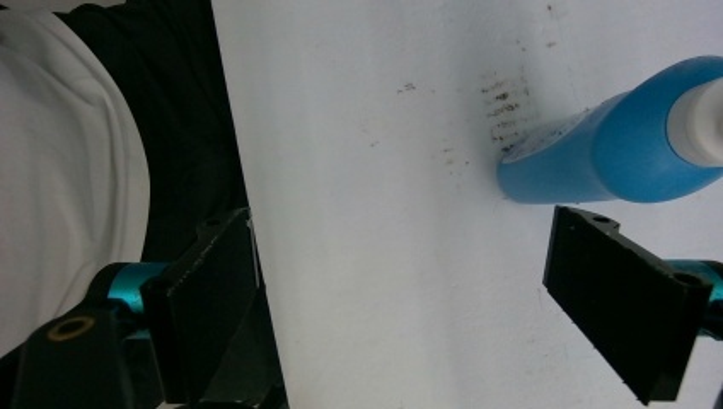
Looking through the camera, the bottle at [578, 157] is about 0.181 m away.
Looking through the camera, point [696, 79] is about 0.141 m away.
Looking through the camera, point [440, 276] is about 0.326 m away.
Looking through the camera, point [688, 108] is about 0.133 m away.
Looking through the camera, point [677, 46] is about 0.311 m away.
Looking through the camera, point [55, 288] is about 0.253 m away.
